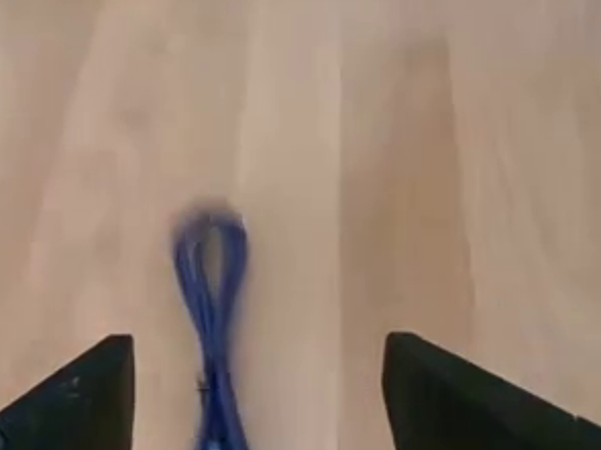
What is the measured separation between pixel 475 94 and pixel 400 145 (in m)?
0.040

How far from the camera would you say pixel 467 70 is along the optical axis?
30.9 cm

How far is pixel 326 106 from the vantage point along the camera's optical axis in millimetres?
309

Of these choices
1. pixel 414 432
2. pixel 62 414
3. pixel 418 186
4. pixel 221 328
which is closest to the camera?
pixel 62 414

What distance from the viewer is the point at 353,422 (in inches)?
8.89

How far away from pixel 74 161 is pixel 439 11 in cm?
19.0

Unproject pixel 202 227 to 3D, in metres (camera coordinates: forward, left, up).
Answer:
(0.278, 0.042, -0.001)

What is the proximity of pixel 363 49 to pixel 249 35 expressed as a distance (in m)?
0.061

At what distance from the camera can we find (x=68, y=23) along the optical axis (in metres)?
0.376

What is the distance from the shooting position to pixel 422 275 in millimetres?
254

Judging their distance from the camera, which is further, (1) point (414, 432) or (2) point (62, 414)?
(1) point (414, 432)

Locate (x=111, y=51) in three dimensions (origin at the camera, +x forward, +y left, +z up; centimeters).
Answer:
(35.6, 10.4, 9.5)

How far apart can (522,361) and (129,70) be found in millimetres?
237

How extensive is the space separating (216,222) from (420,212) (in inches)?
3.23

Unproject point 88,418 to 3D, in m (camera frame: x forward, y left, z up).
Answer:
(0.072, 0.024, -0.022)

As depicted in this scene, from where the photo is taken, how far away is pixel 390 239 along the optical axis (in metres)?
0.265

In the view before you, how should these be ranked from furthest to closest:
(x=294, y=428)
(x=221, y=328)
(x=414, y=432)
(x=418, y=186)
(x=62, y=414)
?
(x=418, y=186), (x=221, y=328), (x=294, y=428), (x=414, y=432), (x=62, y=414)

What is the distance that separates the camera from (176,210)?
0.946 feet

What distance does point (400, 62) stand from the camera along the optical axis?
318 mm

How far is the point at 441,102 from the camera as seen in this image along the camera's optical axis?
30.1 cm

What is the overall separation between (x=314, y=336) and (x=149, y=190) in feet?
0.350
